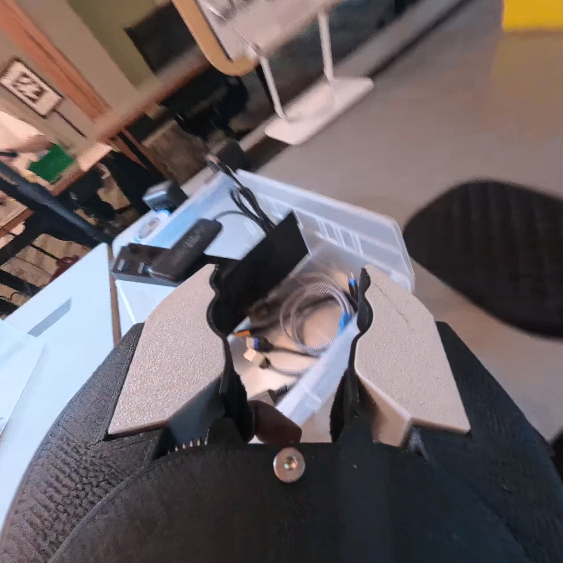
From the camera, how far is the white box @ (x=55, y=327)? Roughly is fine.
53 cm

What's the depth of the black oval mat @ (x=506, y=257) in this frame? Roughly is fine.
22 cm

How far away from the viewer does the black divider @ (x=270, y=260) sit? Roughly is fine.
31 cm

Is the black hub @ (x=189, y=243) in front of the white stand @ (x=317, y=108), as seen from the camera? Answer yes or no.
yes

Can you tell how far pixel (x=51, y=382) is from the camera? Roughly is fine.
43 cm

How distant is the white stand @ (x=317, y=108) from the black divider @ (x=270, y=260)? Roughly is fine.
46 cm

